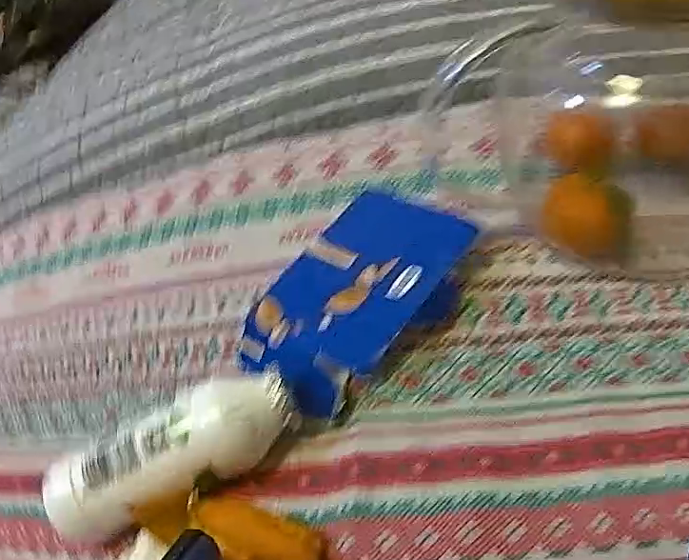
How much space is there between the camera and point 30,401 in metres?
0.300

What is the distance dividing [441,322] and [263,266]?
106 millimetres

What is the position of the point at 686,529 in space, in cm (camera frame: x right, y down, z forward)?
(10.9, 7.9, 15.4)

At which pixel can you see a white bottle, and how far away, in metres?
[162,453], 0.203 metres

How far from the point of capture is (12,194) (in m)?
0.448

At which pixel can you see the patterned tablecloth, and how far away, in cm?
(659,466), 17.2 cm

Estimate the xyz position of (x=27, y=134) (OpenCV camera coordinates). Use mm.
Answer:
(-289, -138, 465)

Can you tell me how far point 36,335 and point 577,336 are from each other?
1.023ft

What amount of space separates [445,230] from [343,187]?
0.089m

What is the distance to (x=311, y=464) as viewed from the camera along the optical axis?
21.8cm

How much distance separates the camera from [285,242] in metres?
0.311

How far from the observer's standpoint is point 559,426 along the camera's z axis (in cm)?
19.5

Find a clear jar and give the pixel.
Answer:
(638, 125)

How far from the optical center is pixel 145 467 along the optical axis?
0.203 m

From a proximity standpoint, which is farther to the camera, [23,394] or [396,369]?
[23,394]

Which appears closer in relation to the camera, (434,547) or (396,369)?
(434,547)

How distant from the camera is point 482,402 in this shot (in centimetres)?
21.2

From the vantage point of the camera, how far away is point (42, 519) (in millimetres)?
242

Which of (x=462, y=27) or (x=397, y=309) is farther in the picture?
(x=462, y=27)

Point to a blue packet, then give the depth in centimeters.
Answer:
[352, 300], 24.3 centimeters

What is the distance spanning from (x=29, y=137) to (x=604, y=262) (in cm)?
46.9
